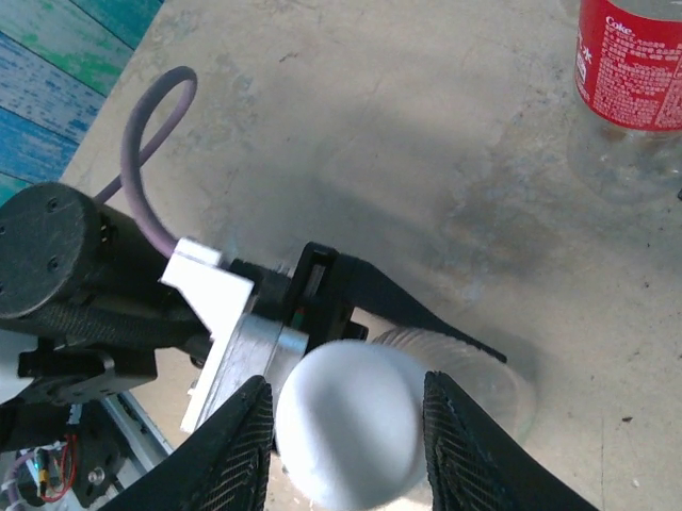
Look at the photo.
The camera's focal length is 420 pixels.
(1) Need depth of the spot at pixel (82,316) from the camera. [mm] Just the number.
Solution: 163
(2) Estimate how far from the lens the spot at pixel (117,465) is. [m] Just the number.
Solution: 0.390
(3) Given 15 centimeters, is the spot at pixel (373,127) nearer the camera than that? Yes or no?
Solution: no
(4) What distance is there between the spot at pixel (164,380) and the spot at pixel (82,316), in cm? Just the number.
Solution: 25.9
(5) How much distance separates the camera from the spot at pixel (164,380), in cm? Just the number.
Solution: 39.5
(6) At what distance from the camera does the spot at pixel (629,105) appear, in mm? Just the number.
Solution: 164
